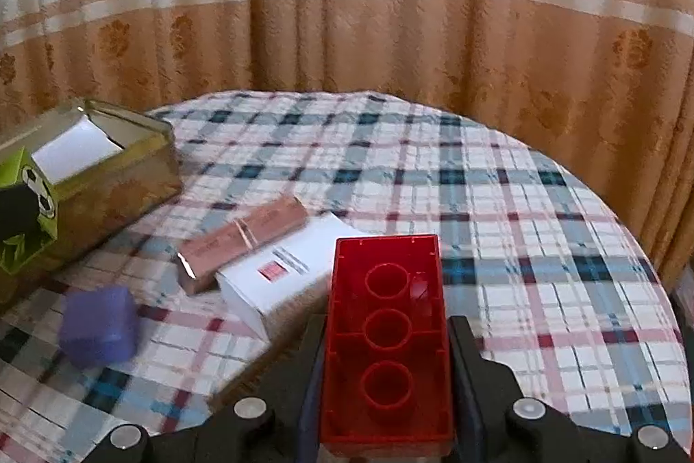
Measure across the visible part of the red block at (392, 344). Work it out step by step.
Physical size: about 3.1 cm
Opposite edges: (325, 346), (449, 344)
Apparent size = sqrt((449 - 325)^2 + (346 - 344)^2) = 124 px
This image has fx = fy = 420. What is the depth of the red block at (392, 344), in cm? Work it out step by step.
Depth = focal length * physical size / apparent size = 420 * 3.1 / 124 = 10.5 cm
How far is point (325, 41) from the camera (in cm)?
60.0
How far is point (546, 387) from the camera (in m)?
0.163
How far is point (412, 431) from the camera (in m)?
0.089
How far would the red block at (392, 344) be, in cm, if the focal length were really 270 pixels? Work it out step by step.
Depth = focal length * physical size / apparent size = 270 * 3.1 / 124 = 6.8 cm
